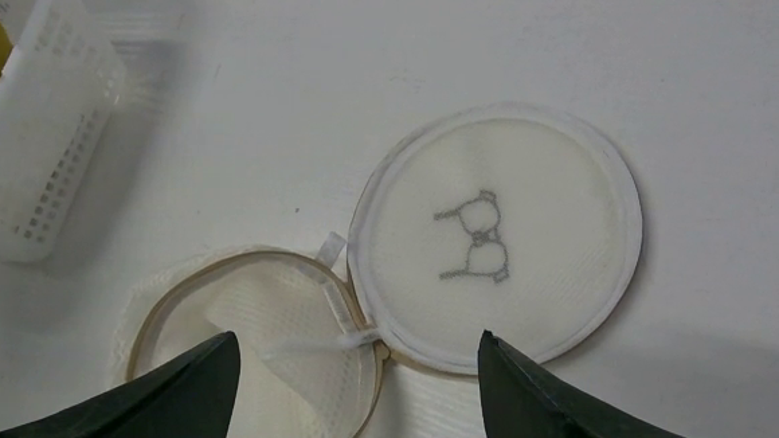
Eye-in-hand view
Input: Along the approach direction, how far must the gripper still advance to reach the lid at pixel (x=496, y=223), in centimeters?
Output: 13.6 centimetres
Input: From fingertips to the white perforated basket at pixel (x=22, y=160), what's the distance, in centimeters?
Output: 35.6 centimetres
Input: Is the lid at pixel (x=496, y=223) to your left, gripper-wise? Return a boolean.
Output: false
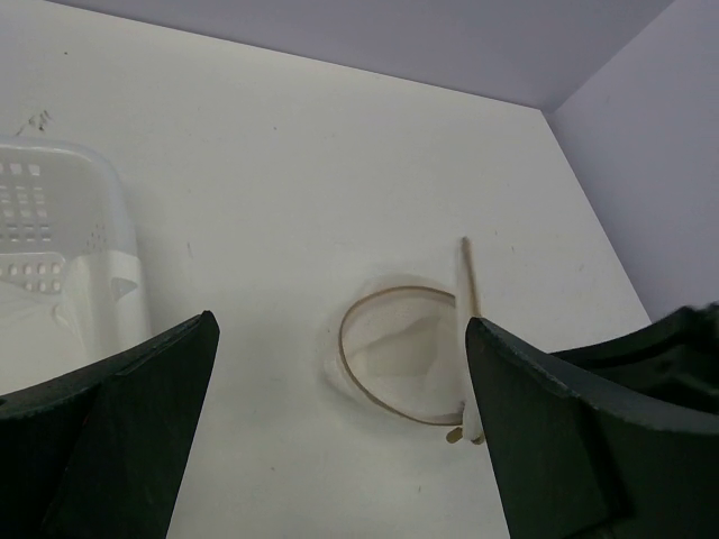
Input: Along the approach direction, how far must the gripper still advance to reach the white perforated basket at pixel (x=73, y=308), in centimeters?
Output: 11.3 centimetres
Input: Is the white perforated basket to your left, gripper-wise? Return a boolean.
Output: true
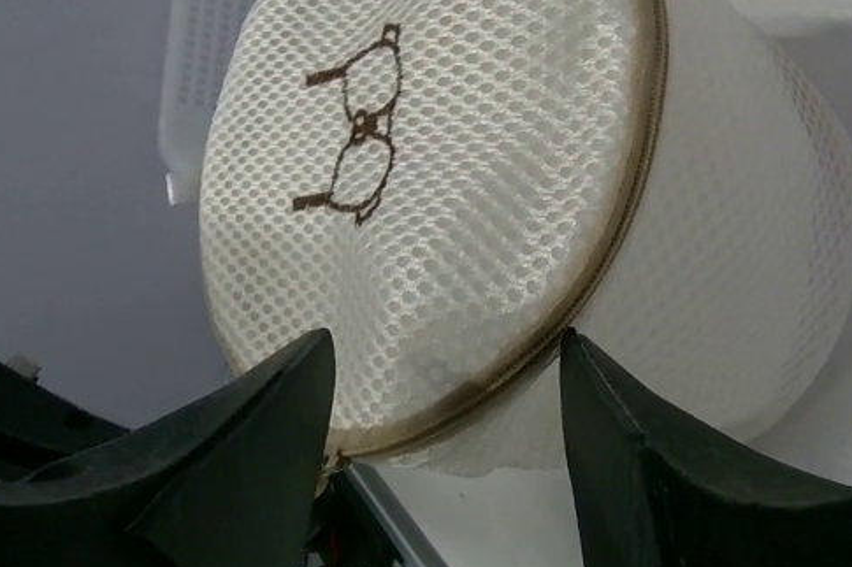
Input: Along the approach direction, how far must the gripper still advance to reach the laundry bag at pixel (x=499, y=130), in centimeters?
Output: 3.9 centimetres
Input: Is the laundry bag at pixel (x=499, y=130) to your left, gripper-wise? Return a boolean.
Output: false
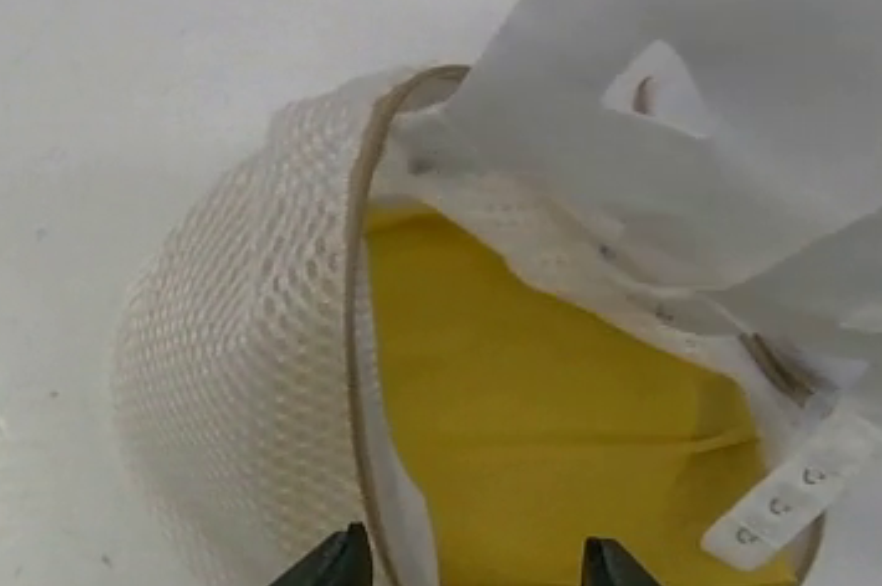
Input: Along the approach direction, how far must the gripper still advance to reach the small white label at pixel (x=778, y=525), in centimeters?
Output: 5.6 centimetres
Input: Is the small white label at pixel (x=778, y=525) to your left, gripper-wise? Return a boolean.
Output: false
